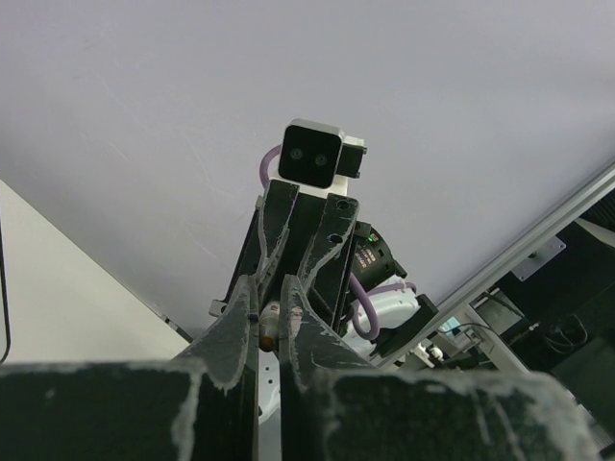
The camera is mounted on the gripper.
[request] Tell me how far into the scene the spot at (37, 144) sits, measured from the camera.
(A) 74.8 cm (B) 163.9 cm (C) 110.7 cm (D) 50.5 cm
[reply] A
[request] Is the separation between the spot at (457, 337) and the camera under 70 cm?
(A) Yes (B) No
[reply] B
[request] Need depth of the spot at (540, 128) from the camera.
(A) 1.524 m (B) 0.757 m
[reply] B
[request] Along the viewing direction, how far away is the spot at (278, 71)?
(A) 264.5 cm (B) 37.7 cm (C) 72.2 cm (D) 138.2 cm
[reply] C
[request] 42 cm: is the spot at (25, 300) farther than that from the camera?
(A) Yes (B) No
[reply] A
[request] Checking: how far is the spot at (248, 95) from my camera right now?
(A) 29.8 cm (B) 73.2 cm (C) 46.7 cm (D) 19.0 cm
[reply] B
